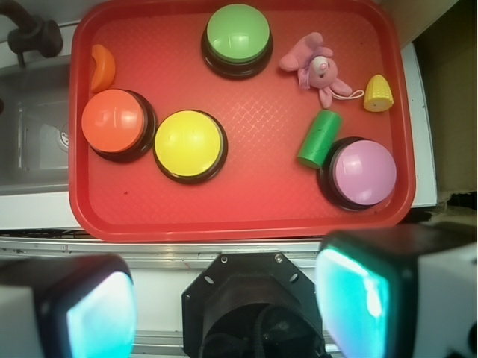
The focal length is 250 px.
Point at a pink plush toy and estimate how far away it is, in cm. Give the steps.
Location: (309, 59)
Edge pixels: (295, 44), (335, 98)
Size in pixels = √((335 − 295)² + (98 − 44)²) = 67 px
Real size ≈ 7.9 cm
Distance from the camera = focal length × real size ÷ size in pixels = 250 × 7.9 ÷ 67 = 29.5 cm
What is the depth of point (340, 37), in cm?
30.8
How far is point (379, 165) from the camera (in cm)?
26.6
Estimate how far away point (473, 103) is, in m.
0.249
